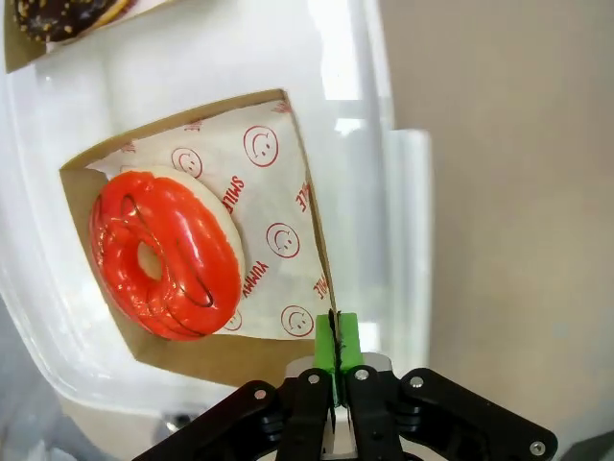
* **sensor-to-red glazed donut @ [165, 254] distance:** 15 centimeters
* **the brown cardboard tray @ [202, 351] camera range:** 20 centimeters
* **pixel [127, 236] observed depth:** 16 centimeters
* **pixel [562, 412] depth from viewpoint:** 26 centimeters
* **viewer distance to pixel [198, 242]:** 14 centimeters
